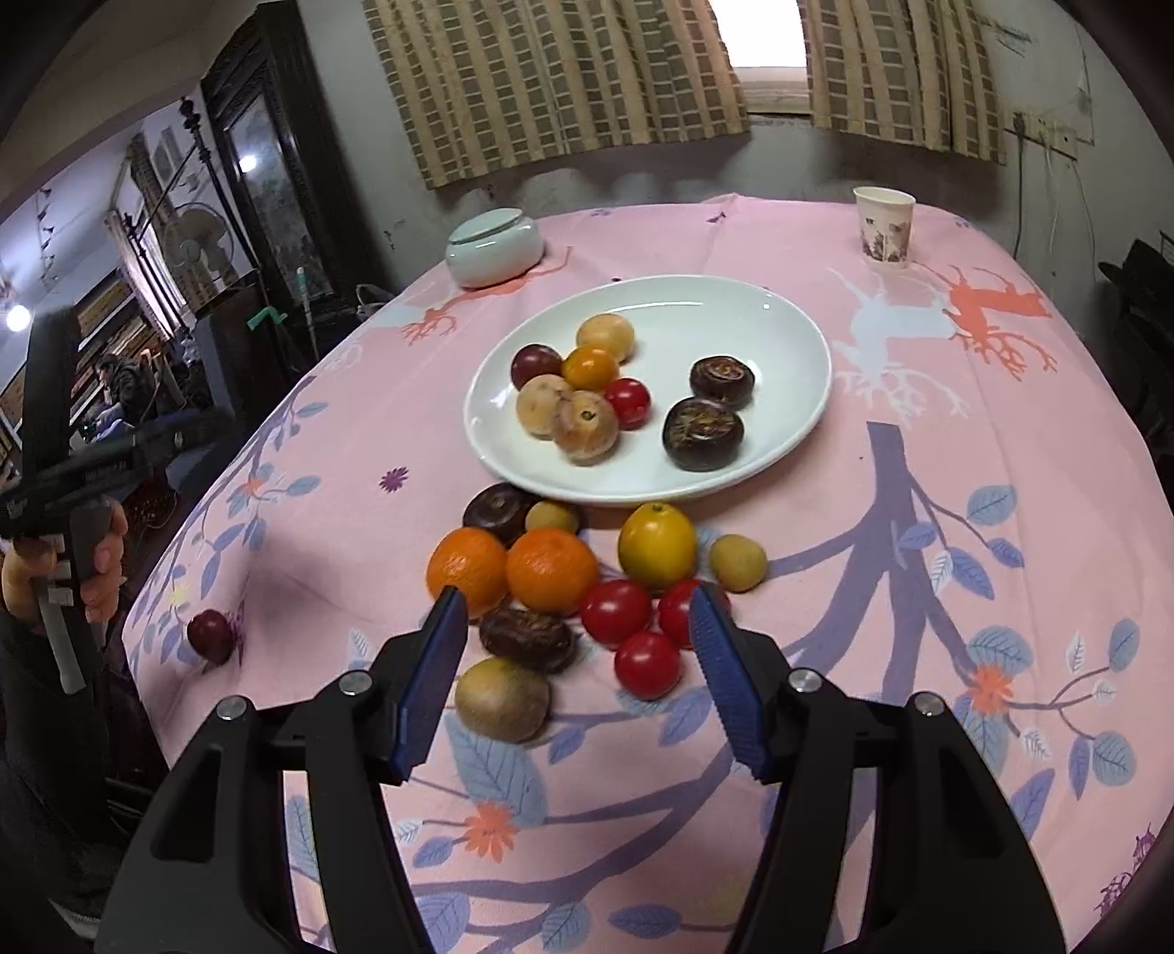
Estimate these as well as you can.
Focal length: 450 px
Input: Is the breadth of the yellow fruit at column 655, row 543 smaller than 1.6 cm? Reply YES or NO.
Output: NO
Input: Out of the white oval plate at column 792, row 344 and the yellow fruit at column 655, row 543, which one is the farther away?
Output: The white oval plate sits farther back.
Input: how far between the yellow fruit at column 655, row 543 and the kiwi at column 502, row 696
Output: About 9.3 cm, straight-line.
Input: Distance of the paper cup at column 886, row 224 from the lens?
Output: Around 33.3 cm.
